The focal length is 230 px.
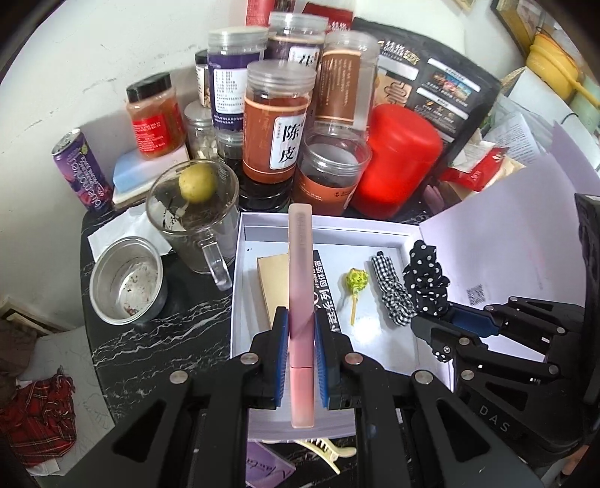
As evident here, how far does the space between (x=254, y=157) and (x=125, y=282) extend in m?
0.219

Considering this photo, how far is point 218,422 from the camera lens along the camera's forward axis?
48 millimetres

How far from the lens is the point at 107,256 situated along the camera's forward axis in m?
0.196

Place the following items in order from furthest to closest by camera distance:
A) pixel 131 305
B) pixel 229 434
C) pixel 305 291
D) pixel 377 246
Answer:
1. pixel 377 246
2. pixel 131 305
3. pixel 305 291
4. pixel 229 434

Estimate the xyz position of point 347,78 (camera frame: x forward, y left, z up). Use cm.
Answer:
(16.6, -4.5, 16.4)

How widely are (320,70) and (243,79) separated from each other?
78mm

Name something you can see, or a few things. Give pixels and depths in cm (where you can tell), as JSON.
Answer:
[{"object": "hinged white lid", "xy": [517, 240]}, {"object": "yellow-green fruit", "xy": [197, 183], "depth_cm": 25.6}, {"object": "tan rectangular box", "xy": [272, 285], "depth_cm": 22.4}, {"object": "black-and-white checked scrunchie", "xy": [392, 293], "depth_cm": 25.5}, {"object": "open white cardboard box", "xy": [389, 341], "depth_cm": 25.1}, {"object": "small steel cup", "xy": [126, 280], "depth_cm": 22.9}]

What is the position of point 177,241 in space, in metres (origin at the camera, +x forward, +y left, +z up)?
(0.176, 0.104, 0.010)

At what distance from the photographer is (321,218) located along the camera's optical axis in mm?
254

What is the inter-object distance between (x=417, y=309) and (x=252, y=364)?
0.118m

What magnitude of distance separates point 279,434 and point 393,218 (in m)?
0.333

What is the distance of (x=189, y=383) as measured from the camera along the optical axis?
2.52 inches

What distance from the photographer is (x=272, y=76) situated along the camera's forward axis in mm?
140

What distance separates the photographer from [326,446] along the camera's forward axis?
0.568 feet

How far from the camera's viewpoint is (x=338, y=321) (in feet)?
0.775

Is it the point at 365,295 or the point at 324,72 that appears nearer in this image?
the point at 324,72

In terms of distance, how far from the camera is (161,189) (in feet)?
0.627

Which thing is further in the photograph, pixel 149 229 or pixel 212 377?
pixel 149 229
